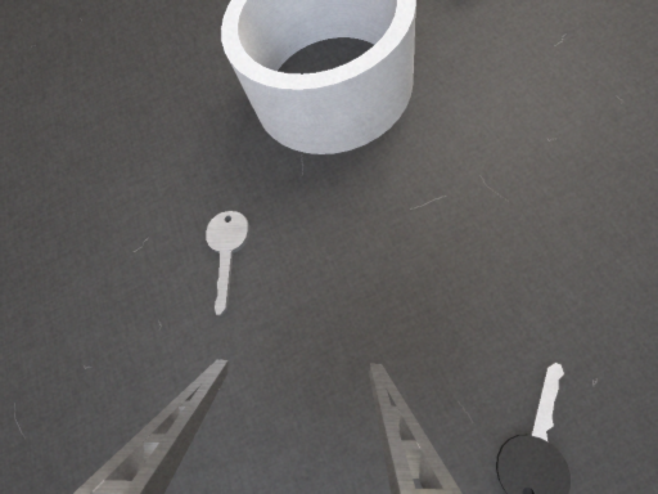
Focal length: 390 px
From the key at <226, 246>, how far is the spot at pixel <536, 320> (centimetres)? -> I'd say 14.5 cm.
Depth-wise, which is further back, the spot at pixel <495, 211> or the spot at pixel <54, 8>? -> That's the spot at pixel <54, 8>.
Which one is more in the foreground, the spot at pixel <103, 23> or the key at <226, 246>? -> The closer one is the key at <226, 246>.
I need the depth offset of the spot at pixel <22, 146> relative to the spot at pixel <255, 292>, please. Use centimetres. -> The gap is 6.5 cm.
